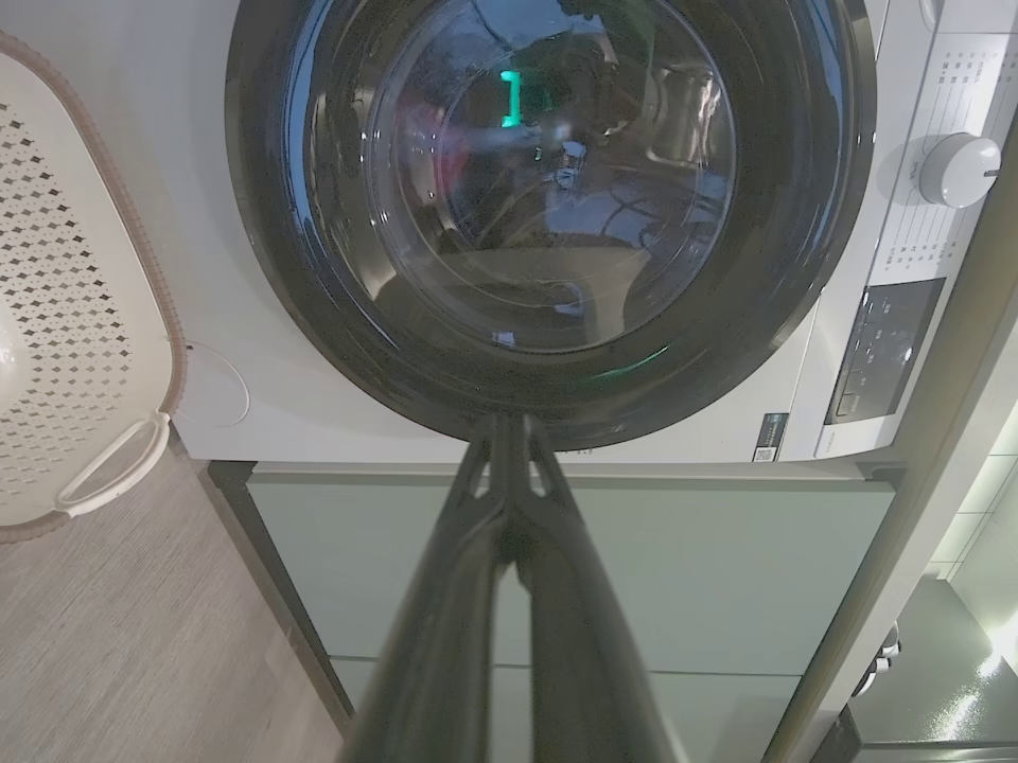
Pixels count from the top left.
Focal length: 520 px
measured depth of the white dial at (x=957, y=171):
39.1 centimetres
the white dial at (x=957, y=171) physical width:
5.9 centimetres
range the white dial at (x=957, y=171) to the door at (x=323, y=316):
52.8 centimetres
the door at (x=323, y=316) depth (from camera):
46.2 centimetres
